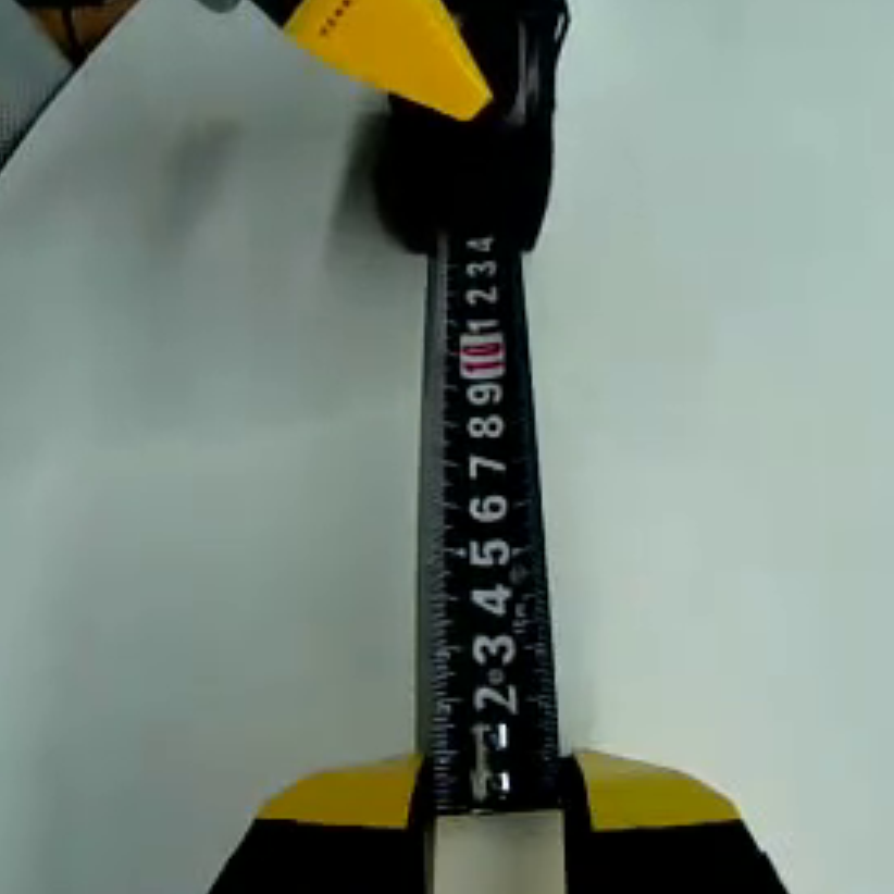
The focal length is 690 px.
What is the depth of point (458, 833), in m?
0.119
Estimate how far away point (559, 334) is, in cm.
18.3
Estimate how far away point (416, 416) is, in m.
0.171
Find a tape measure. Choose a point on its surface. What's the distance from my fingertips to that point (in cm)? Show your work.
Where the fingertips would meet: pixel (501, 748), depth ≈ 12.5 cm
Tape measure: pixel (494, 742), depth ≈ 11.6 cm
Ahead = object depth - fingertip depth = 11.6 - 12.5 = -0.9 cm
Right of the fingertips ≈ -0.2 cm
Down from the fingertips ≈ -0.6 cm
Straight-line distance = √(ahead² + right² + down²) = √((-0.9)² + (-0.2)² + (-0.6)²) = 1.1 cm
